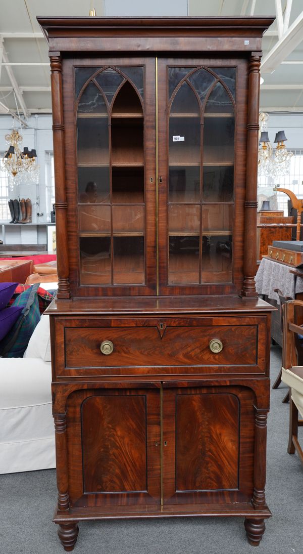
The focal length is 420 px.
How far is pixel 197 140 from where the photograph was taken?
1.88 meters

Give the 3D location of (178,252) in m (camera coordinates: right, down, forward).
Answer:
(0.12, -0.11, 1.93)

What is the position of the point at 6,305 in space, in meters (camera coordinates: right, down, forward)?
(-0.88, 0.17, 2.52)

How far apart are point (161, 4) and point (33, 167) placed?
6109mm

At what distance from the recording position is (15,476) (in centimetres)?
229

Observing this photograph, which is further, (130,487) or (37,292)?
(37,292)

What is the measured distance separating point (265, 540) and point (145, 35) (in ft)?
7.33

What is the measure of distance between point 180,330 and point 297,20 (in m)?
4.01

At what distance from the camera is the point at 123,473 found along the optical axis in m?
1.85

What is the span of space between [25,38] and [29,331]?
6137mm

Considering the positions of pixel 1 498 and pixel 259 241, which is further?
pixel 259 241

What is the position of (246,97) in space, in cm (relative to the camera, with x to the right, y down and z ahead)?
(42, -79, 183)

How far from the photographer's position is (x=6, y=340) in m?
2.50

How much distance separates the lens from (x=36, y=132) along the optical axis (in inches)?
366

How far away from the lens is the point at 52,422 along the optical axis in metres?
2.28

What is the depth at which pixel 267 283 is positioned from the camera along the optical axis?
4480 millimetres

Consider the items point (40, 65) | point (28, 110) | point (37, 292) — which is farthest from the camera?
point (28, 110)

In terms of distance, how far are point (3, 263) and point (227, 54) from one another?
3.70 meters

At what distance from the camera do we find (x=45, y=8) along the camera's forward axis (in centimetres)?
604

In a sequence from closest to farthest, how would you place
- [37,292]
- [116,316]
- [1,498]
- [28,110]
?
[116,316]
[1,498]
[37,292]
[28,110]

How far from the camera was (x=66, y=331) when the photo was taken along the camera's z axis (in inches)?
68.3

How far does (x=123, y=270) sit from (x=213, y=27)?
3.61 ft

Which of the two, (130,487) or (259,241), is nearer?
(130,487)
